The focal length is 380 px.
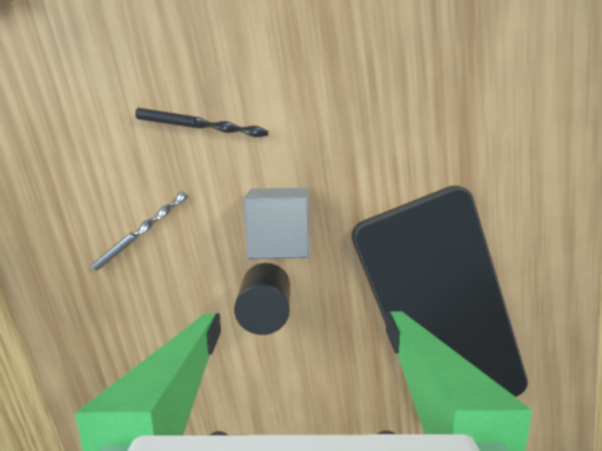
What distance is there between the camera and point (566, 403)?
0.914ft

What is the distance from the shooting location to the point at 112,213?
23.7 centimetres

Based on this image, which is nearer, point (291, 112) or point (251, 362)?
point (291, 112)

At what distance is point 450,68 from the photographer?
219 millimetres

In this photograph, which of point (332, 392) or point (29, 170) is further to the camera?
point (332, 392)

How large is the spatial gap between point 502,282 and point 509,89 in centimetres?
12.2

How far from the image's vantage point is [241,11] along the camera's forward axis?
210mm

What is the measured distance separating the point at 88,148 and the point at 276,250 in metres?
0.129

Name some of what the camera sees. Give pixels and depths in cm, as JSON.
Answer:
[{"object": "cube", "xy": [276, 223], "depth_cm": 20.5}, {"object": "phone", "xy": [442, 280], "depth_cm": 24.3}, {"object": "cylinder", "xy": [263, 300], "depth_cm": 21.3}]

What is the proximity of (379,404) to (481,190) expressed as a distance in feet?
0.544

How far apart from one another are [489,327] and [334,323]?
0.102 meters

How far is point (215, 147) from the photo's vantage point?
228 millimetres

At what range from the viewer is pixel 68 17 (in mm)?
209

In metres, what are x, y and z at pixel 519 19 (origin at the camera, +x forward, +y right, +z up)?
(0.213, 0.122, 0.115)

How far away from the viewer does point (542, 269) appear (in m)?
0.251

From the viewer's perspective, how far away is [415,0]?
21.0 cm

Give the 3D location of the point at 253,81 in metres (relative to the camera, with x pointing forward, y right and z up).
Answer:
(0.219, -0.027, 0.083)
